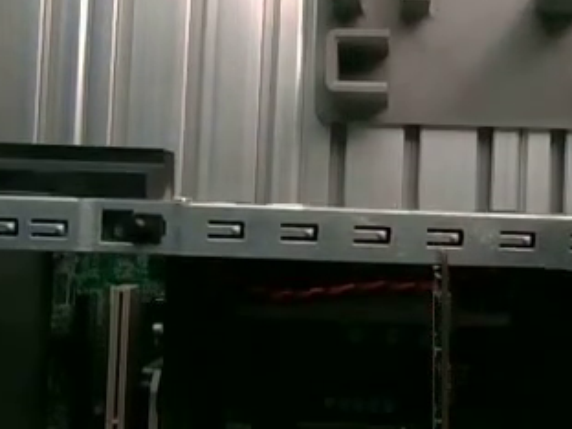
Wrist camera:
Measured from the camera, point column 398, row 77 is 382 mm away.
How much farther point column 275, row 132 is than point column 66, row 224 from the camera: 162 mm.
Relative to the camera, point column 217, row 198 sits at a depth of 396 mm.
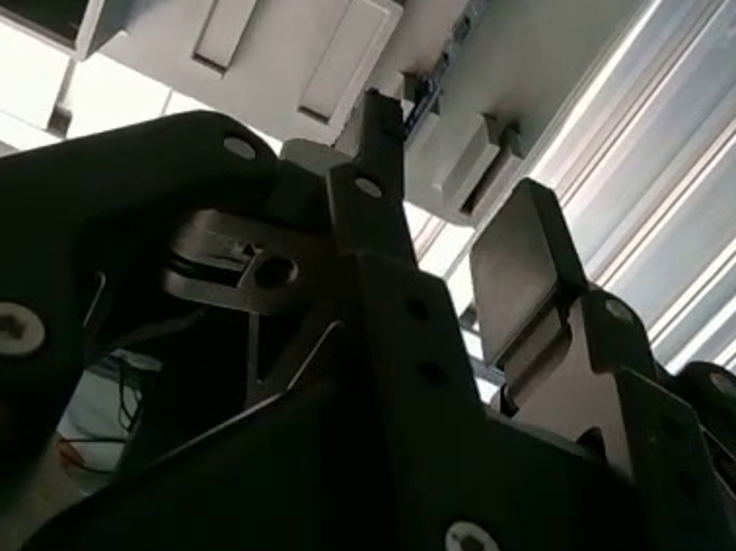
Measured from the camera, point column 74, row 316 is 76 mm away.
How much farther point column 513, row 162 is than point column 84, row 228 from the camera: 197 mm.
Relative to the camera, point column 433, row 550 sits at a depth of 66 mm.
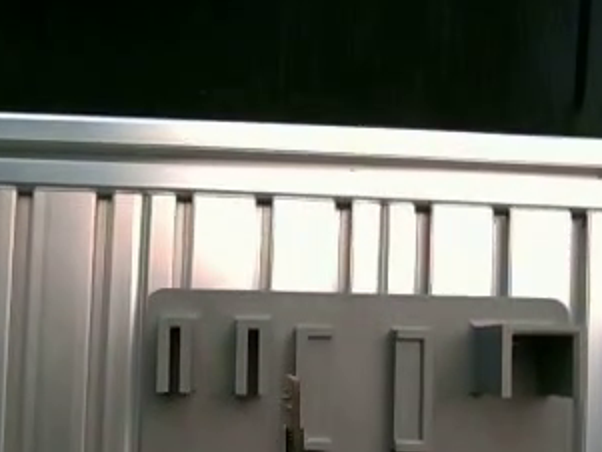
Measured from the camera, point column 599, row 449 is 393 mm away.
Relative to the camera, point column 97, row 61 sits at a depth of 1207 mm.
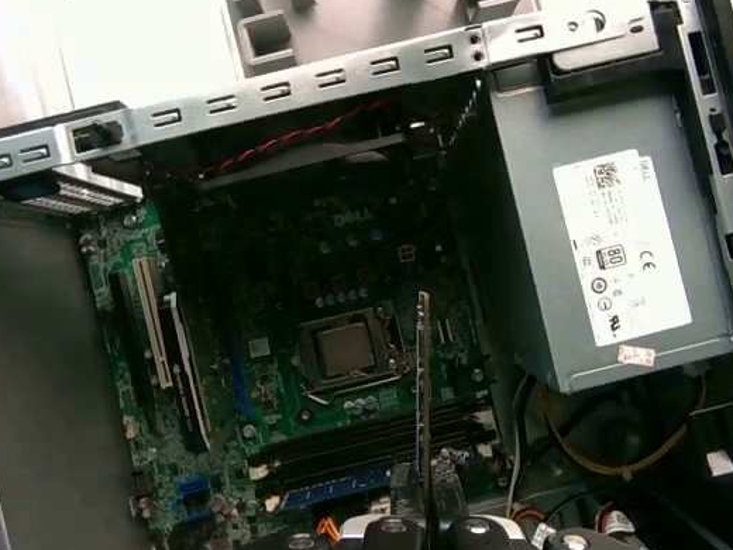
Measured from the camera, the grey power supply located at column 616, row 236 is 231 mm away.
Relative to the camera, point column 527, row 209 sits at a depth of 232 mm.
